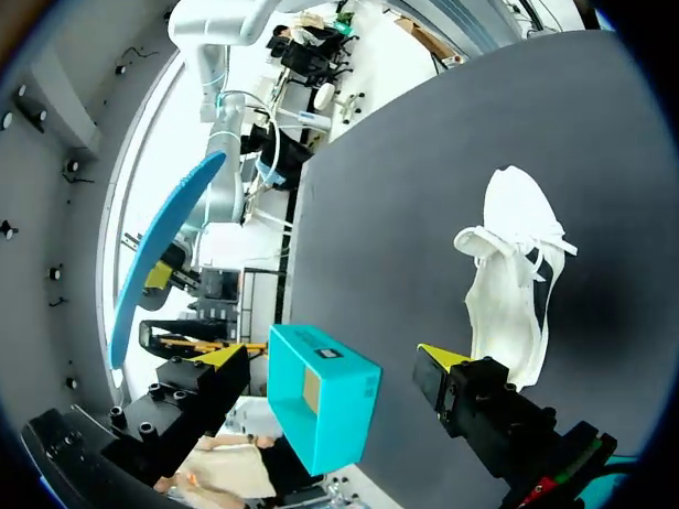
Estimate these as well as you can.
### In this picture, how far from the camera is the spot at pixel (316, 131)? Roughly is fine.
307 cm

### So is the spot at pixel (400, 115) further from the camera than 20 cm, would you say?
Yes

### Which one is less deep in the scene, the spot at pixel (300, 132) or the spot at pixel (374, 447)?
The spot at pixel (374, 447)

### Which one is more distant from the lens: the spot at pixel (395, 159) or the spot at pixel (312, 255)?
The spot at pixel (312, 255)

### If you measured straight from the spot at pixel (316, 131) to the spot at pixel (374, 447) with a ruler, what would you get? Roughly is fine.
352 cm

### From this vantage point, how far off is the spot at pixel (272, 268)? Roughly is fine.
316 cm

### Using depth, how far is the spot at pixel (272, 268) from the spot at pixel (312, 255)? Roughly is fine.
251 cm

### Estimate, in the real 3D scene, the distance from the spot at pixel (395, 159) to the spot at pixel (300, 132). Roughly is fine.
316 cm

